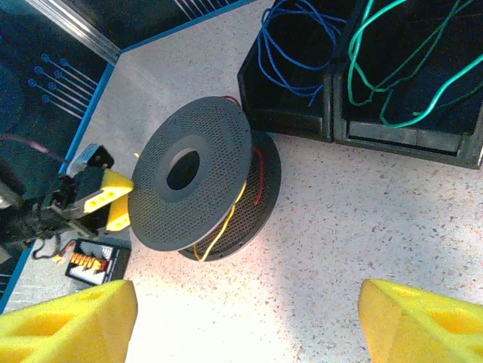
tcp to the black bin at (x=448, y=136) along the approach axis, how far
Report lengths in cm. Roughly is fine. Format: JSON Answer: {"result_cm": 15}
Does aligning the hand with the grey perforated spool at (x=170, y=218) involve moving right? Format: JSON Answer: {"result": false}
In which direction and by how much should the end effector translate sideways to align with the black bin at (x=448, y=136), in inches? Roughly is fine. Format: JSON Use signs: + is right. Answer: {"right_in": 6}
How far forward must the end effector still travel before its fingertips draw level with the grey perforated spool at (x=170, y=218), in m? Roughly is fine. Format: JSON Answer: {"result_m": 0.21}
